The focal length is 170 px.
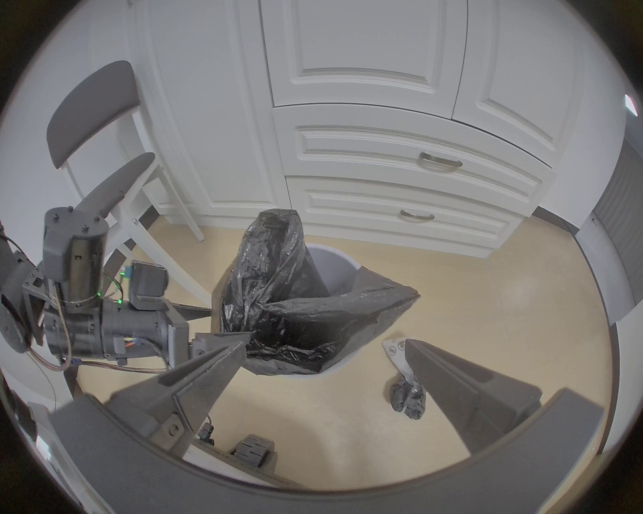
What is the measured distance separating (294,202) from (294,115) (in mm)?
265

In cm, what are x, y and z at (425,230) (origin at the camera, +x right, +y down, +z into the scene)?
(34.6, -9.1, 52.2)

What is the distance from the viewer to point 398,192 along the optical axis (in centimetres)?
44.1

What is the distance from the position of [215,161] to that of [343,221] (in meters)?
0.461

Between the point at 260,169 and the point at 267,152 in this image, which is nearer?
the point at 267,152

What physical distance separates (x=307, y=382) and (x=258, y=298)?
13.07 inches

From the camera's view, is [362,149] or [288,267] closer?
[288,267]

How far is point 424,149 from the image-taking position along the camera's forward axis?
322 mm

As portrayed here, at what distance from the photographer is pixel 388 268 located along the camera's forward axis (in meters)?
0.571

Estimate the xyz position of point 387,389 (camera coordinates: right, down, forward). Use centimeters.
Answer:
(16.4, 33.2, 35.5)

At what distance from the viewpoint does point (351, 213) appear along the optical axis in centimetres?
54.0

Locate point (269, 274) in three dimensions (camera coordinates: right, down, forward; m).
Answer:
(-0.062, 0.020, 0.200)

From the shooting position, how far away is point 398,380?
0.364 m

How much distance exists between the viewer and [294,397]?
1.165 feet

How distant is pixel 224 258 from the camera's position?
0.626m

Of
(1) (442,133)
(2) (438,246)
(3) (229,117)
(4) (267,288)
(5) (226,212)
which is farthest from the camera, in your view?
(5) (226,212)

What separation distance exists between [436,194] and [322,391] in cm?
59.9

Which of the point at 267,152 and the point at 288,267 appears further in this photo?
the point at 267,152

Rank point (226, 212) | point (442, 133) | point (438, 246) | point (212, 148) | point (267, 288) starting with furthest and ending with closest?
point (226, 212), point (438, 246), point (212, 148), point (442, 133), point (267, 288)

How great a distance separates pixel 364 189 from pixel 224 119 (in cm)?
42.6

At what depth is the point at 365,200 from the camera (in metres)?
0.490

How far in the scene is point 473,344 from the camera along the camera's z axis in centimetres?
39.0

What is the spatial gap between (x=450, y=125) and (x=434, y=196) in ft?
0.651
